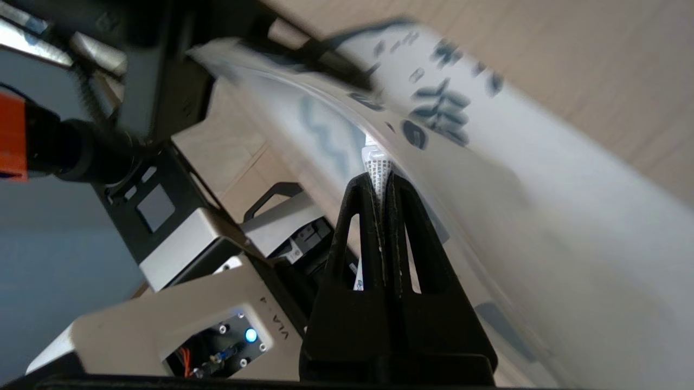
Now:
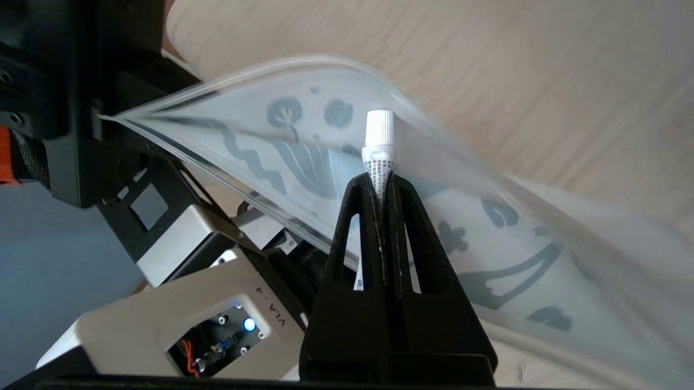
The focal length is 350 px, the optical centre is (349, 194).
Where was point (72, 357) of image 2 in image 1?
[65, 363]
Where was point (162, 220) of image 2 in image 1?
[168, 222]
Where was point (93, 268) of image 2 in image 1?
[96, 269]
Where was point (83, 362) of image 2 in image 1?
[75, 368]
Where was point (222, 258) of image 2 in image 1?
[227, 264]
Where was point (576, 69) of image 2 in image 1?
[618, 79]
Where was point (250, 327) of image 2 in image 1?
[252, 338]
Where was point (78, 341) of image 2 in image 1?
[71, 346]
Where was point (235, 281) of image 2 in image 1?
[239, 289]
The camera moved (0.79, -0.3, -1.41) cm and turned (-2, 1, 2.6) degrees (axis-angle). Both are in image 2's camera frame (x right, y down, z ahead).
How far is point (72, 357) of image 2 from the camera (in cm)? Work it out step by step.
Same point in image 1: (65, 363)
Lens distortion: small
With the camera's turn undone = (65, 363) rotated by (2, -1, -2.6) degrees = (67, 363)
Parallax in y = 363 - 357 = 6 px, too small to triangulate
Estimated depth ~ 24.8 cm
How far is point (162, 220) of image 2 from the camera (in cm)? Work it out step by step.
Same point in image 1: (168, 222)
Lens distortion: small
With the camera's turn undone = (168, 222) rotated by (2, -1, -2.6) degrees = (162, 218)
Parallax in y = 218 - 220 = -2 px, too small to triangulate
Estimated depth ~ 53.5 cm
